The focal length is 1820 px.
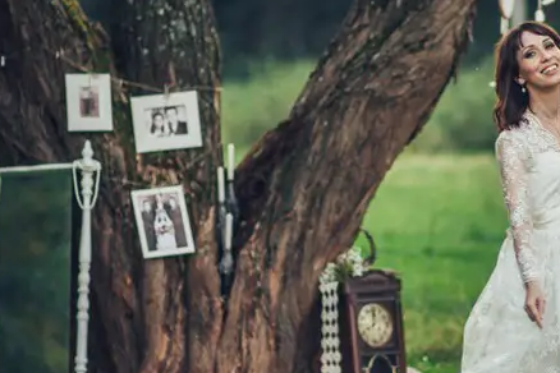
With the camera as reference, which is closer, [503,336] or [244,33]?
[503,336]

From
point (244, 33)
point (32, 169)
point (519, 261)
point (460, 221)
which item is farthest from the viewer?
point (244, 33)

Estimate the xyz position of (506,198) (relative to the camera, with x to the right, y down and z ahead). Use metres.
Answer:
(0.76, 0.04, 6.03)

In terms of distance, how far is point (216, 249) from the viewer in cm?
849

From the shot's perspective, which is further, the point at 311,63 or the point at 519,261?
the point at 311,63

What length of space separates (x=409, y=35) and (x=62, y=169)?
5.57ft

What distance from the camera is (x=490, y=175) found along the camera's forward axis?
19.6 m

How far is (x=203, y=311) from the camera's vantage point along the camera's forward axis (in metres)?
8.38

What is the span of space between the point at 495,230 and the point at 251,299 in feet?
24.2

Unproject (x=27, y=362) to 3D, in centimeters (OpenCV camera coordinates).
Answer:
(-115, 80, 837)

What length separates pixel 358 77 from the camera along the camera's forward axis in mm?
8396

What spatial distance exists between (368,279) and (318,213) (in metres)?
0.38

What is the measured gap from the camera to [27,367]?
8.37 m

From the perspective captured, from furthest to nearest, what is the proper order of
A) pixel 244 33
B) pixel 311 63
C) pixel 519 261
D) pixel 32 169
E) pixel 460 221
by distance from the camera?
pixel 244 33
pixel 311 63
pixel 460 221
pixel 32 169
pixel 519 261

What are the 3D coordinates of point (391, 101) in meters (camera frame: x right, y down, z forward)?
(0.52, -0.39, 8.37)

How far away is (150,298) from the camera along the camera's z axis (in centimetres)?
833

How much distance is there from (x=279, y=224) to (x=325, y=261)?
28 centimetres

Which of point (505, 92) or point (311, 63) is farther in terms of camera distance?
point (311, 63)

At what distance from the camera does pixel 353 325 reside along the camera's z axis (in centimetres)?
835

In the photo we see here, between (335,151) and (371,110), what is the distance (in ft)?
0.84

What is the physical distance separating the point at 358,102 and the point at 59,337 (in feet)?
5.71

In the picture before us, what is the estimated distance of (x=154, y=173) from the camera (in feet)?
27.7

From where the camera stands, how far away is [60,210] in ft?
27.2
